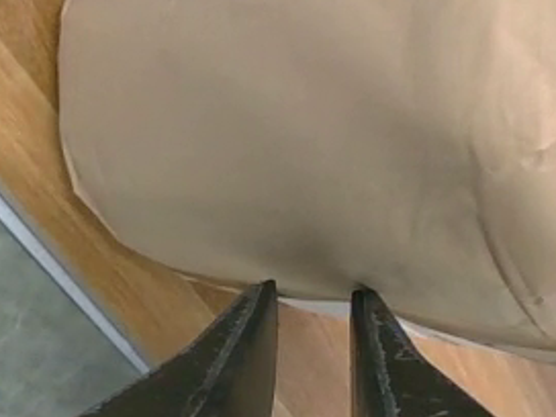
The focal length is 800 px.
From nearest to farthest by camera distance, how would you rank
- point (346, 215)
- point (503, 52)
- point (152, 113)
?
1. point (503, 52)
2. point (346, 215)
3. point (152, 113)

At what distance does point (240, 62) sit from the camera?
124 mm

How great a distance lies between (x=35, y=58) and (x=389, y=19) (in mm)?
106

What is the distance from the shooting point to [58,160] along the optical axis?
0.188 meters

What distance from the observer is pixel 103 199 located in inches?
6.90

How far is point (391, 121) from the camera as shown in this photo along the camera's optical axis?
0.337 feet

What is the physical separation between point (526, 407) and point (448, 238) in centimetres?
23.8

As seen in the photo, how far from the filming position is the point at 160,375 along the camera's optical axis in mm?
101

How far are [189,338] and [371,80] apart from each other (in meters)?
0.128

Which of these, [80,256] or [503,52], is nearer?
[503,52]

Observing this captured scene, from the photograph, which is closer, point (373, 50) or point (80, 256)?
point (373, 50)

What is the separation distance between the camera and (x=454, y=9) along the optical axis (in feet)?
0.314

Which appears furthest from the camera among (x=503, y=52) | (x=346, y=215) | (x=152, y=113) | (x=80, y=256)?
(x=80, y=256)

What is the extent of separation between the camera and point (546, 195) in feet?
0.299

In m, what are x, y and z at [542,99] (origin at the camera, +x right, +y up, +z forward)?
(0.031, 0.013, 0.091)

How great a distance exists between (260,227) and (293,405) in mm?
120

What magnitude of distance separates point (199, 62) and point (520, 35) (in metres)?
0.058

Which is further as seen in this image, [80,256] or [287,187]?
[80,256]

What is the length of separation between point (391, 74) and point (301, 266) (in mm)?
43

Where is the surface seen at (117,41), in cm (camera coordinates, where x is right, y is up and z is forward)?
(-3.0, 3.2, 15.6)

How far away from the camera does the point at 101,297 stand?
0.666 ft

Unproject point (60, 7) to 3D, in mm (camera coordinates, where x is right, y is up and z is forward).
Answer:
(-49, 45, 184)

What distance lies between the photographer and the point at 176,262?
178mm
